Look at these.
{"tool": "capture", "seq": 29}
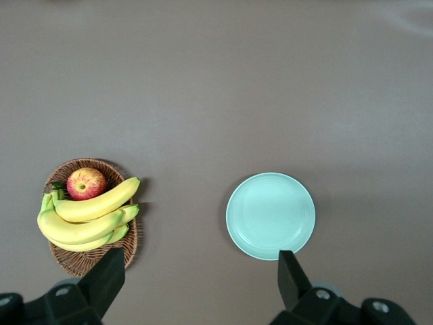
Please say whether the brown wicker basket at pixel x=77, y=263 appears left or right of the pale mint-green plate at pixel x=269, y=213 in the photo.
left
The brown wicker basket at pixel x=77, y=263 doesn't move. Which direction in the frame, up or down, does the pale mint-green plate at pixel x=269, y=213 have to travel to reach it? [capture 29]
down
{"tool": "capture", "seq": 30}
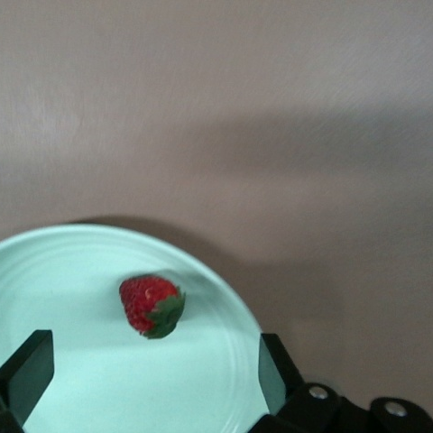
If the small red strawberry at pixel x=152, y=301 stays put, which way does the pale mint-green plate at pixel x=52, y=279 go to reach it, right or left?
right
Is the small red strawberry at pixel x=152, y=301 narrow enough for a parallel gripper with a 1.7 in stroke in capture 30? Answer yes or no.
yes
